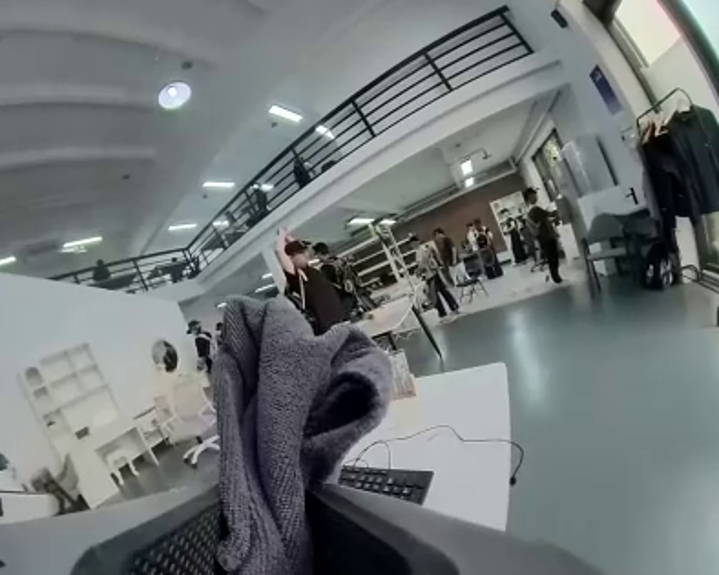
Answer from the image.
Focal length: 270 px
Q: Is the keyboard at (398, 488) more distant from the camera than 0.7 metres? True or false?
A: False
Q: What's farther from the viewpoint: the grey cloth at (281, 464) or pixel (510, 334)? Answer in a sentence.
A: Depth comparison of the grey cloth at (281, 464) and pixel (510, 334): the farther is pixel (510, 334).
Q: For this image, determine the depth of pixel (52, 435). [m] Roughly is fine. Answer in a sentence.
A: In this image, the depth of pixel (52, 435) is roughly 1.5 metres.
Q: 0.2 metres: is pixel (338, 497) farther than that from the camera? True or false?
A: False
Q: Is pixel (314, 135) in excess of 10 metres from the lens? True or false?
A: False
